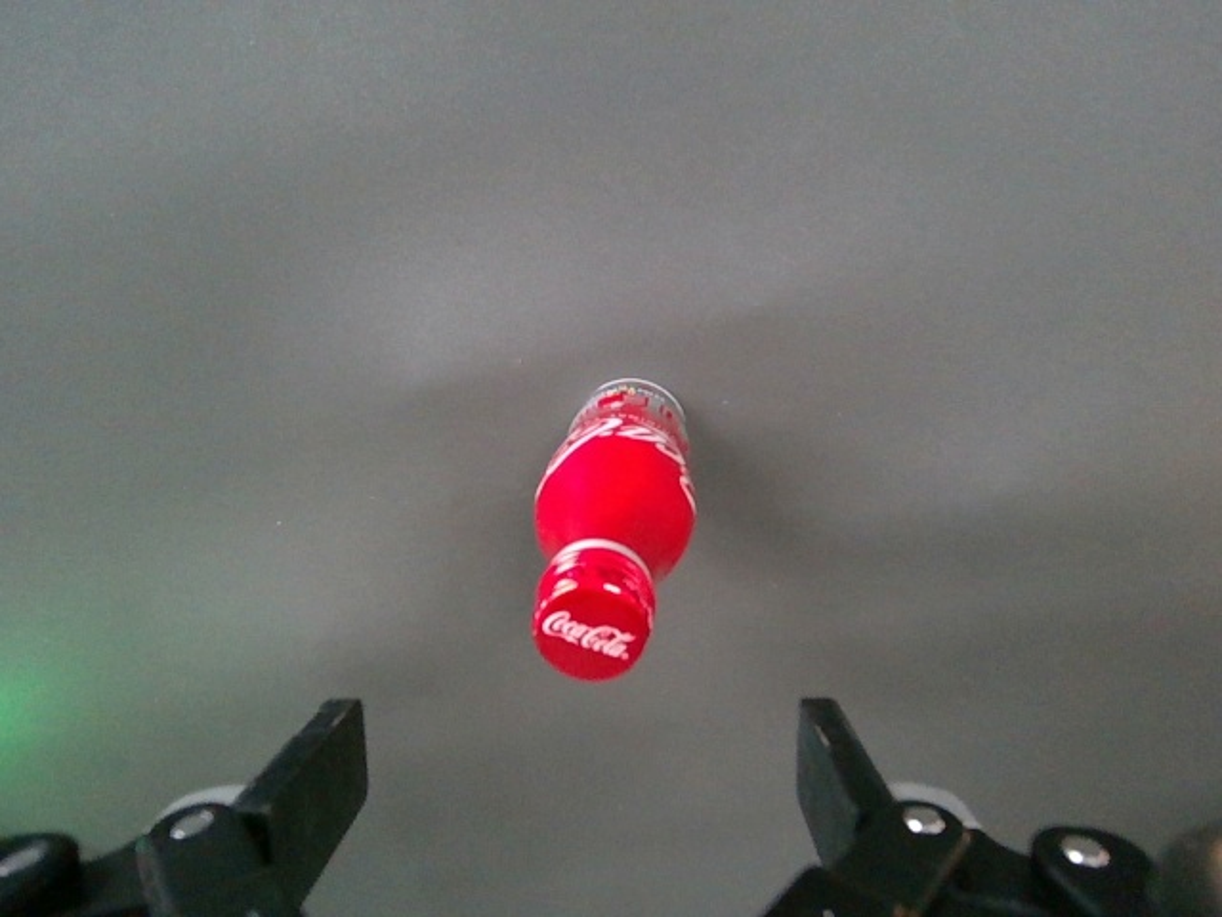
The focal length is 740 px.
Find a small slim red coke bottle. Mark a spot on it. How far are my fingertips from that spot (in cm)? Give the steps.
Where the fingertips would meet: pixel (573, 712), depth ≈ 15.5 cm
Small slim red coke bottle: pixel (613, 497), depth ≈ 21.4 cm
Ahead = object depth - fingertip depth = 21.4 - 15.5 = 5.9 cm
Right of the fingertips ≈ 0.8 cm
Down from the fingertips ≈ -4.2 cm
Total distance = √(ahead² + right² + down²) = √(5.9² + 0.8² + (-4.2)²) = 7.3 cm
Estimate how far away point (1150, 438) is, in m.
0.348
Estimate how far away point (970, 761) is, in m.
0.397
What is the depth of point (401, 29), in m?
0.310
